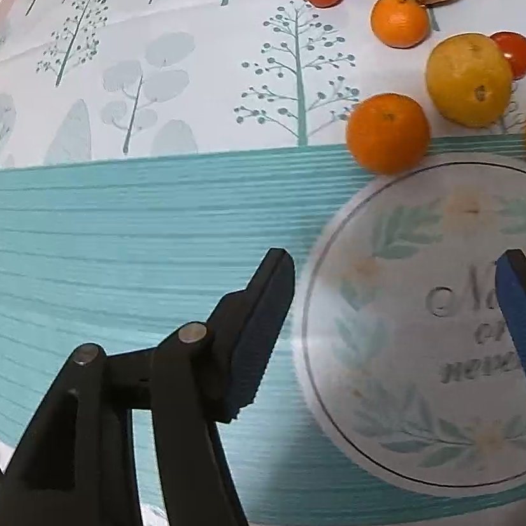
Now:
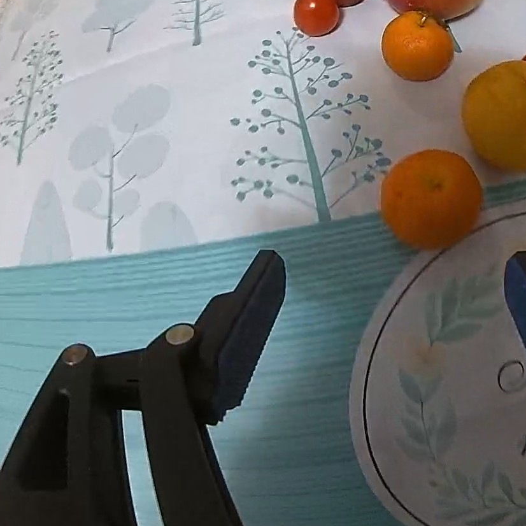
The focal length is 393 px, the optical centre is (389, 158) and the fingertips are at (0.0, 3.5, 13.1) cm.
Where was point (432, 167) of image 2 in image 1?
[388, 105]
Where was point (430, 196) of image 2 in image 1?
[382, 127]
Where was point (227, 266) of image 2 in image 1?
[218, 172]
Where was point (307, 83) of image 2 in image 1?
[308, 41]
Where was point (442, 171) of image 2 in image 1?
[394, 109]
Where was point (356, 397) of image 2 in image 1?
[301, 295]
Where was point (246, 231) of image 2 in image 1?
[239, 146]
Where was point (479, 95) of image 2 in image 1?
[437, 58]
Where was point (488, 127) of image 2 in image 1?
[442, 83]
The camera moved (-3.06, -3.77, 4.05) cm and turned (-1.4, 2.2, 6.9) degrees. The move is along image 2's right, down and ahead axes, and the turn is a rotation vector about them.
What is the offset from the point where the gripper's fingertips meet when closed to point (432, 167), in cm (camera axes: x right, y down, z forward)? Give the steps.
In image 1: (388, 105)
Lens distortion: small
With the camera's turn undone = (388, 105) rotated by (1.4, -2.2, -6.9) degrees = (366, 97)
Shift in y = 97 - 167 = -70 px
Pixels from centre = 97 - 158 = -61 px
Depth = (focal length * move down - pixels from centre * move ahead) / shift = (393 * (-3.77) - (-61) * 4.05) / (-70) = (-1481.61 - (-247.05)) / (-70) = -1234.56 / (-70) = 17.6 cm
Right of the camera = (x - centre x) * depth / focal length = (432 - 389) * 17.6 / 393 = 1.9 cm
Down from the camera = (y - centre y) * depth / focal length = (167 - 158) * 17.6 / 393 = 0.4 cm
From the fingertips = (right, down, depth) - fingertips = (1.9, 0.4, 17.6) - (0.0, 3.5, 13.1) = (1.9, -3.1, 4.5) cm
Between the fingers? no
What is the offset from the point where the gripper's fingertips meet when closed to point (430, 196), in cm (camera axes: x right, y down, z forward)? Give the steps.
In image 1: (382, 127)
Lens distortion: small
With the camera's turn undone = (382, 127) rotated by (1.4, -2.2, -6.9) degrees = (363, 119)
Shift in y = 119 - 196 = -77 px
Pixels from centre = 119 - 158 = -39 px
Depth = (focal length * move down - pixels from centre * move ahead) / shift = (393 * (-3.77) - (-39) * 4.05) / (-77) = (-1481.61 - (-157.95)) / (-77) = -1323.66 / (-77) = 17.2 cm
Right of the camera = (x - centre x) * depth / focal length = (430 - 389) * 17.2 / 393 = 1.8 cm
Down from the camera = (y - centre y) * depth / focal length = (196 - 158) * 17.2 / 393 = 1.7 cm
From the fingertips = (right, down, depth) - fingertips = (1.8, 1.7, 17.2) - (0.0, 3.5, 13.1) = (1.8, -1.8, 4.1) cm
Between the fingers? no
